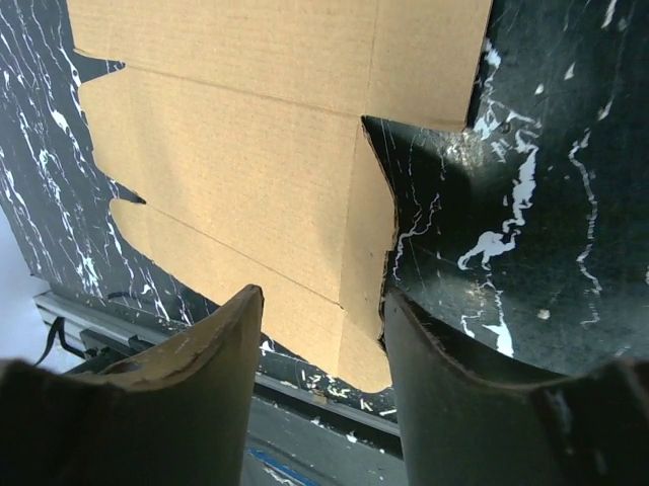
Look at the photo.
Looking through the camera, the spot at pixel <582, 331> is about 0.131 m away.
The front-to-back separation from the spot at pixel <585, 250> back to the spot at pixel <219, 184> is 0.100 m.
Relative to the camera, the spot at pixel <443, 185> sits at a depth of 0.143 m.
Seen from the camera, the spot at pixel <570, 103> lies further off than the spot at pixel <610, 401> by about 0.075 m.
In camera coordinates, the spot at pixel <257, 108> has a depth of 0.185 m.
